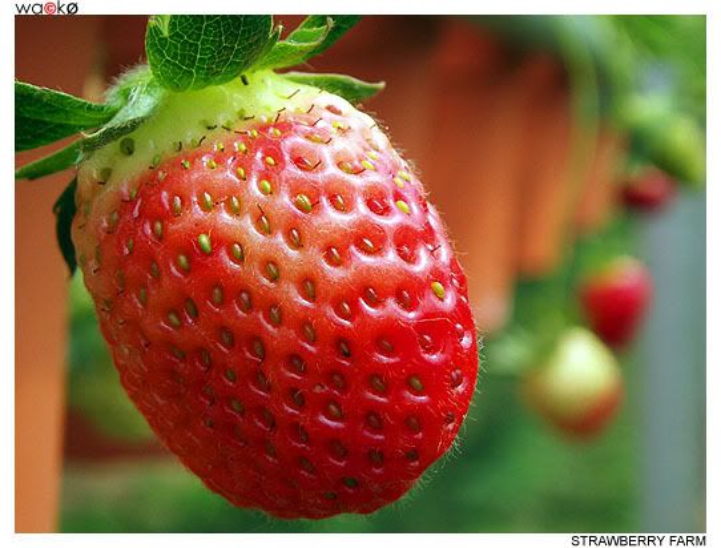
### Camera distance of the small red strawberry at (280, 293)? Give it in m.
0.138 meters

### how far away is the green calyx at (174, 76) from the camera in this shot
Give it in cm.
13.9 centimeters

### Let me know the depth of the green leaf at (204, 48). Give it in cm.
13.6 centimeters

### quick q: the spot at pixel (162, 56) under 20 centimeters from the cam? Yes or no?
yes

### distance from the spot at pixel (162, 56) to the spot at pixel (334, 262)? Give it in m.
0.020 meters

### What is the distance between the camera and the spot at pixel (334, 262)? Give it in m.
0.138 meters

